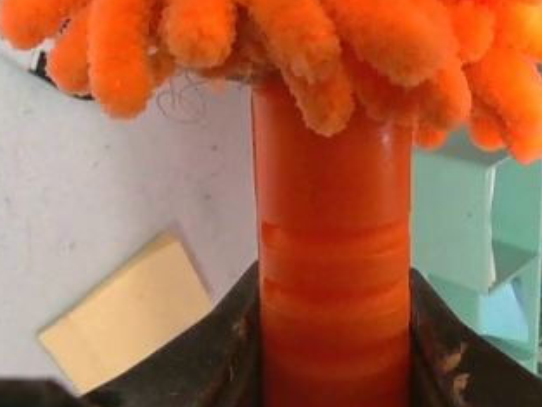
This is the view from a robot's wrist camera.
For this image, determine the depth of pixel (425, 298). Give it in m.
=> 0.115 metres
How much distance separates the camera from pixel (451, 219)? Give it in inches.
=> 15.6 inches
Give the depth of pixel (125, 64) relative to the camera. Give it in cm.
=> 8.3 centimetres
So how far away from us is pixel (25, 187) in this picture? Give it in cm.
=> 29.8 centimetres
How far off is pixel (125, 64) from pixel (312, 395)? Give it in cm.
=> 5.5 centimetres
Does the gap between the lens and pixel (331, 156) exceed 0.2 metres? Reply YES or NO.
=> NO
